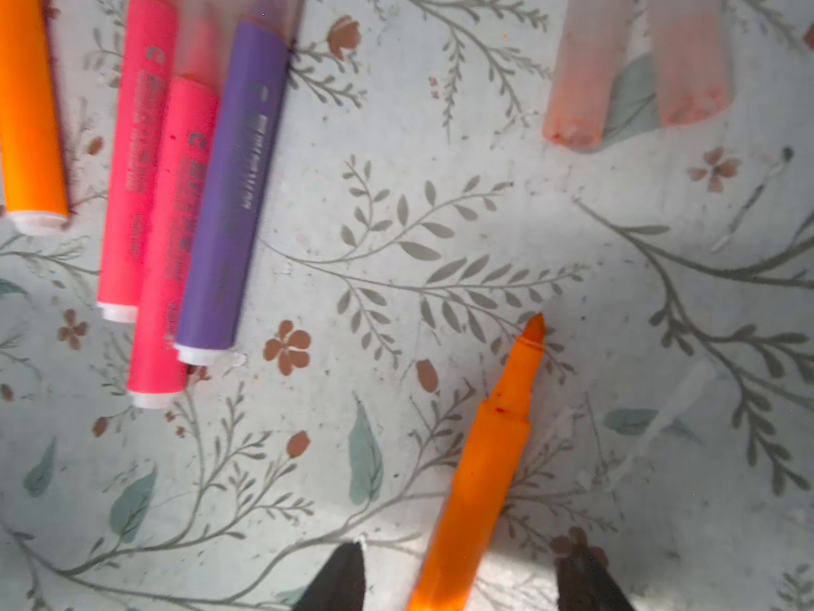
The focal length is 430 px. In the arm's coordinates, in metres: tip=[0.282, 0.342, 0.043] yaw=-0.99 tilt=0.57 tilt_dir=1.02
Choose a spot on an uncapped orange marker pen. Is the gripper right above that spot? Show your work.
Uncapped orange marker pen: pixel (490, 454)
Spot straight below the gripper: (477, 532)
Offset right in the image ~ 0.003 m
Offset up in the image ~ 0.019 m
Image right, in the arm's axes = (cos(yaw), sin(yaw)) = (cos(-0.99), sin(-0.99)) = (0.549, -0.836)
Image up, in the arm's axes = (-sin(yaw), cos(yaw)) = (0.836, 0.549)
Move = offset right * image right + offset up * image up = 0.003 * (0.549, -0.836) + 0.019 * (0.836, 0.549) = (0.018, 0.008) m
New position = tip + move = (0.282, 0.342) + (0.018, 0.008) = (0.300, 0.350) m
Length of the move = sqrt(0.018**2 + 0.008**2) = 0.01970 m
Lined up (within 0.02 m)? 0.01970 < 0.02, so yes
